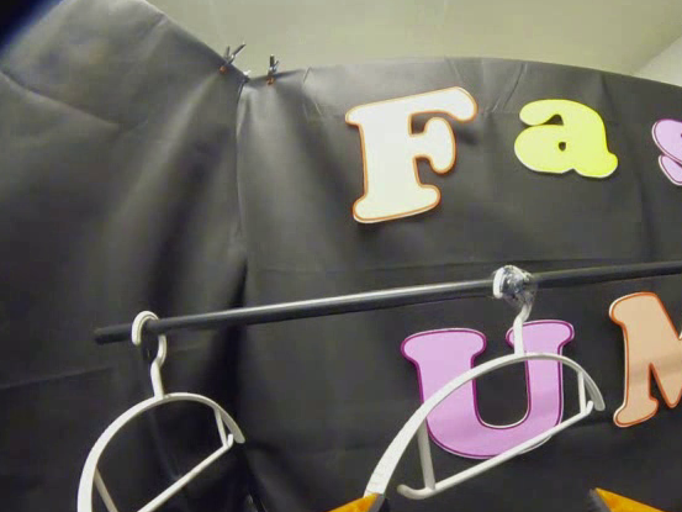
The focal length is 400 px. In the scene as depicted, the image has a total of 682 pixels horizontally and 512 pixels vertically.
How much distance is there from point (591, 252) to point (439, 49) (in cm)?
169.3

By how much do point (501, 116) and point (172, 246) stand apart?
2.214 feet

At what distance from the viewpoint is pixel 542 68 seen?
76.1 cm

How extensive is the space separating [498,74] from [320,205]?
1.716 feet

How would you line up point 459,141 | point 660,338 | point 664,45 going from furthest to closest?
point 664,45 > point 459,141 > point 660,338

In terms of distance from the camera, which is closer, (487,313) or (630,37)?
(487,313)

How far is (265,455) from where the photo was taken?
24.92 inches

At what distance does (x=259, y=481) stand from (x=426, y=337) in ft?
1.47

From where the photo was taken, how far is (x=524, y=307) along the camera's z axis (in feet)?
1.05

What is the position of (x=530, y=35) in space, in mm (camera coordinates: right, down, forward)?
(809, -1356, 1586)

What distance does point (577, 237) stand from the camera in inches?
24.53

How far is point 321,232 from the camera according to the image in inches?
29.54

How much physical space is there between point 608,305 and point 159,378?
69.4cm

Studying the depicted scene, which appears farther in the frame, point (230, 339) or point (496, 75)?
point (496, 75)

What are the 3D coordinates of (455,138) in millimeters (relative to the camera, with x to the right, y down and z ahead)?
(209, -271, 737)

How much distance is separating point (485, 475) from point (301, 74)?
1.07m

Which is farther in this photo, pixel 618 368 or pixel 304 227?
pixel 304 227

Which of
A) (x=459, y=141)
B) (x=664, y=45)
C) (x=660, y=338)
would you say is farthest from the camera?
(x=664, y=45)

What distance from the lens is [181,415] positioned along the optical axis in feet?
1.69

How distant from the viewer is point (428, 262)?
26.92 inches

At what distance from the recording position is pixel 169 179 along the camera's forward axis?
61.5 cm

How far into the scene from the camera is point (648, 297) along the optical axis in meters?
0.53

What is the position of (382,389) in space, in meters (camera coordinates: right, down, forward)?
(0.064, 0.259, 0.645)
